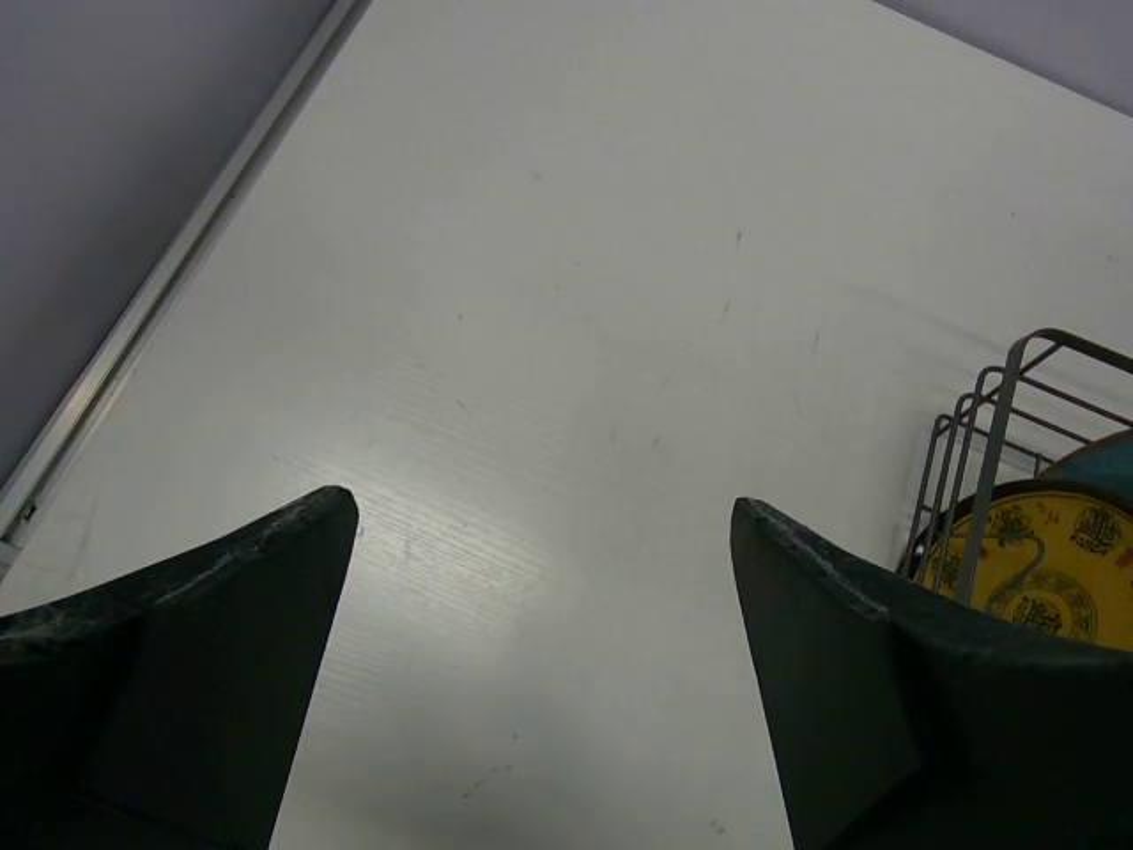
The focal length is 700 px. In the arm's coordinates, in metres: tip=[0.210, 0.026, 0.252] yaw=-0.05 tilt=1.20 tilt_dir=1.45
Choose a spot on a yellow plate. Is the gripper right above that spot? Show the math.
Yellow plate: at (1075, 597)
Spot straight below the gripper: (477, 597)
Error right in the image ≈ 0.290 m
Error up in the image ≈ -0.001 m
Image right, in the arm's axes = (cos(yaw), sin(yaw)) = (cos(-0.05), sin(-0.05)) = (0.999, -0.050)
Image up, in the arm's axes = (-sin(yaw), cos(yaw)) = (0.050, 0.999)
Move = error right * image right + error up * image up = 0.290 * (0.999, -0.050) + (-0.001) * (0.050, 0.999) = (0.290, -0.015) m
Target = tip + move = (0.210, 0.026) + (0.290, -0.015) = (0.500, 0.011) m
Length of the move = sqrt(0.290^2 + (-0.015)^2) = 0.290 m
Lined up (within 0.02 m)? 0.290 >= 0.02, so no
